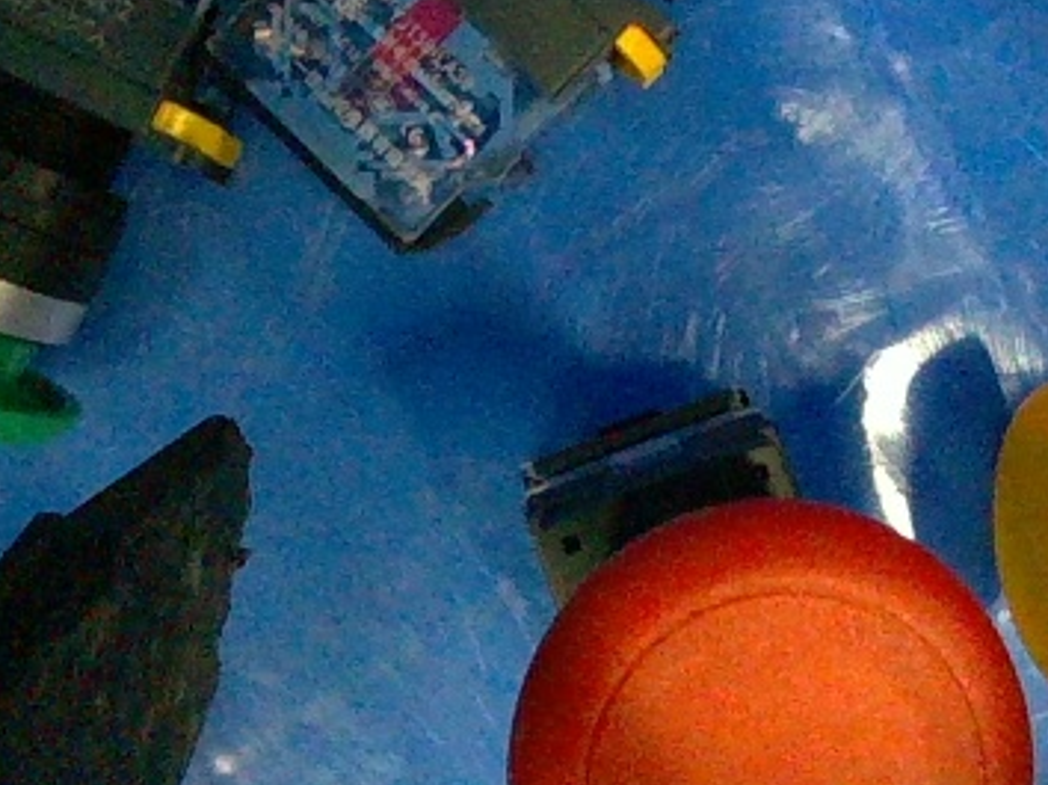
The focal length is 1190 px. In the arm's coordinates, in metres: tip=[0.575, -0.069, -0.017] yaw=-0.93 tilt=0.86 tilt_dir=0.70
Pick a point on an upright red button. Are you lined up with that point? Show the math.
Upright red button: at (774, 727)
Spot straight below the gripper: (717, 507)
Gap right in the image ≈ 0.003 m
Gap up in the image ≈ -0.020 m
Image right, in the arm's axes = (cos(yaw), sin(yaw)) = (cos(-0.93), sin(-0.93)) = (0.598, -0.802)
Image up, in the arm's axes = (-sin(yaw), cos(yaw)) = (0.802, 0.598)
Move = gap right × image right + gap up × image up = 0.003 × (0.598, -0.802) + (-0.020) × (0.802, 0.598) = (-0.014, -0.014) m
New position = tip + move = (0.575, -0.069) + (-0.014, -0.014) = (0.561, -0.083) m
Distance to move = √((-0.014)² + (-0.014)²) = 0.01980 m
Lined up (within 0.02 m)? 0.01980 < 0.02, so yes
